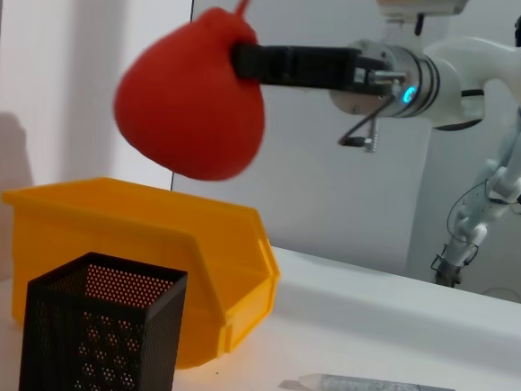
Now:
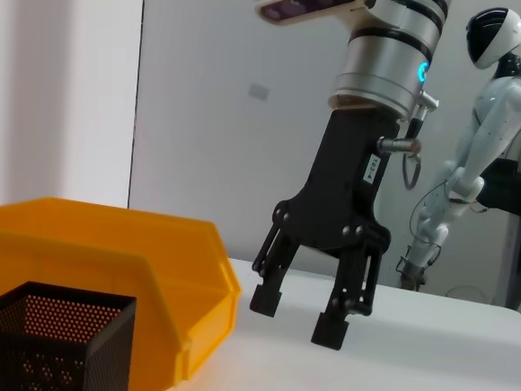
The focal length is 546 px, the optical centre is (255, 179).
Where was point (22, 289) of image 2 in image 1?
[85, 259]
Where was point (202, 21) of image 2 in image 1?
[250, 13]
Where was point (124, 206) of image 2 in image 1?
[170, 189]
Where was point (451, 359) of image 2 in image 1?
[483, 353]
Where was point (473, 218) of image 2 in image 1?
[513, 220]
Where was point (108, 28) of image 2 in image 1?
[160, 18]
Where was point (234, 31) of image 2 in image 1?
[280, 24]
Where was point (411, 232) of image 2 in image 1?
[449, 230]
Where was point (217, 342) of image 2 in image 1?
[257, 321]
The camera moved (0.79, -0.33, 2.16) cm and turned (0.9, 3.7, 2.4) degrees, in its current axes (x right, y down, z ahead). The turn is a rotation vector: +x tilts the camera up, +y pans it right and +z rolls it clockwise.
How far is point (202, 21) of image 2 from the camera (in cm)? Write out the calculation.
Match in image 1: (250, 13)
Lens distortion: small
Without the rotation = (250, 13) rotated by (-0.9, -3.7, -2.4) degrees = (208, 23)
Parallax in x = 208 − 202 = 6 px, too small to triangulate
Depth by eye ≈ 85.0 cm
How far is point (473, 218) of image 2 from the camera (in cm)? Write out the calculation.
Match in image 1: (513, 220)
Lens distortion: small
Without the rotation = (513, 220) rotated by (-0.9, -3.7, -2.4) degrees = (473, 218)
Parallax in x = 473 − 473 = 0 px, too small to triangulate
Depth by eye ≈ 211.1 cm
